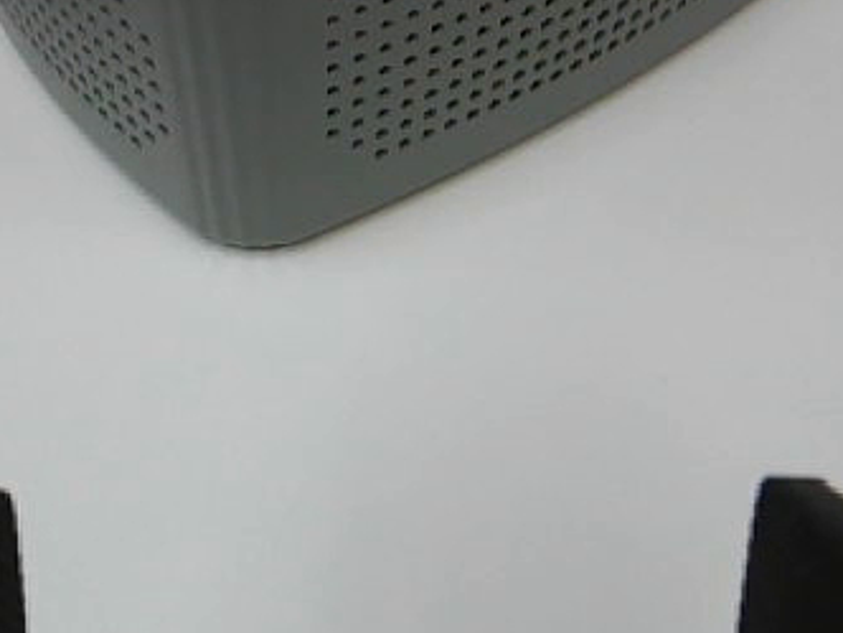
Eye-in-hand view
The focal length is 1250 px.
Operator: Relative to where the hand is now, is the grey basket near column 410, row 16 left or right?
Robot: right
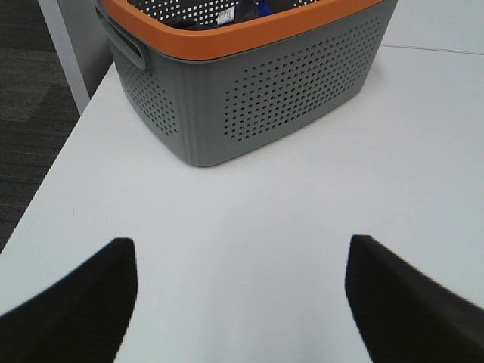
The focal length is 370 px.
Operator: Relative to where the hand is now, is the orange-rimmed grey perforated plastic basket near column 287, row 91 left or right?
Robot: right
